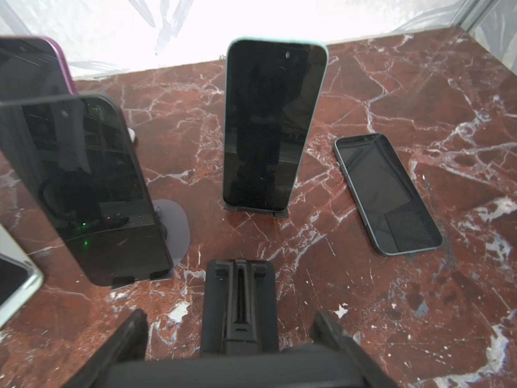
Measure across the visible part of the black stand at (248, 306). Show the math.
Physical size ≈ 6.9 cm
Opposite edges: (203, 308), (276, 306)
Apparent size = √((276 - 203)² + (308 - 306)²) = 73 px
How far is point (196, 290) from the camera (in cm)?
22.3
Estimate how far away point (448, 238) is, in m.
0.24
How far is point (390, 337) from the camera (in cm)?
20.0
